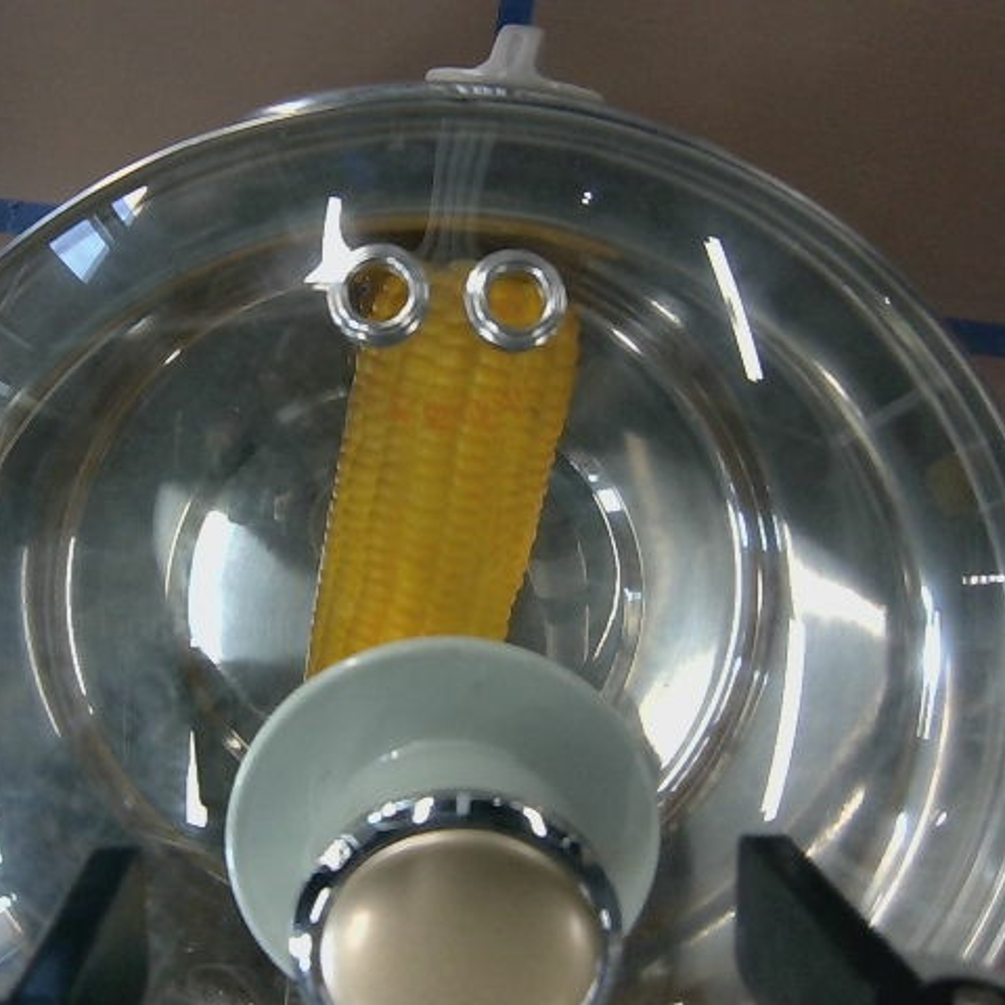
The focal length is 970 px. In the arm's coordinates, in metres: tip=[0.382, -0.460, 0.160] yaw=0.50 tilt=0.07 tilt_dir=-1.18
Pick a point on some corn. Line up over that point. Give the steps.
Corn: at (455, 419)
Where the gripper would land: (434, 859)
Offset right in the picture: about 0.009 m
Offset up in the picture: about 0.067 m
Picture right, in the arm's axes = (cos(yaw), sin(yaw)) = (cos(0.50), sin(0.50)) = (0.878, 0.479)
Picture up, in the arm's axes = (-sin(yaw), cos(yaw)) = (-0.479, 0.878)
Move = offset right * picture right + offset up * picture up = 0.009 * (0.878, 0.479) + 0.067 * (-0.479, 0.878) = (-0.024, 0.063) m
New position = tip + move = (0.382, -0.460) + (-0.024, 0.063) = (0.358, -0.397) m
Length of the move = sqrt((-0.024)^2 + 0.063^2) = 0.067 m
Lined up already (within 0.02 m)? 0.067 >= 0.02, so no
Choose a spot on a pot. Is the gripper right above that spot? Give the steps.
Pot: at (55, 591)
Where the gripper would land: (434, 859)
Offset right in the picture: about -0.088 m
Offset up in the picture: about 0.025 m
Picture right, in the arm's axes = (cos(yaw), sin(yaw)) = (cos(0.50), sin(0.50)) = (0.878, 0.479)
Picture up, in the arm's axes = (-sin(yaw), cos(yaw)) = (-0.479, 0.878)
Move = offset right * picture right + offset up * picture up = -0.088 * (0.878, 0.479) + 0.025 * (-0.479, 0.878) = (-0.089, -0.020) m
New position = tip + move = (0.382, -0.460) + (-0.089, -0.020) = (0.293, -0.480) m
Length of the move = sqrt((-0.089)^2 + (-0.020)^2) = 0.091 m
Lined up (within 0.02 m)? 0.091 >= 0.02, so no
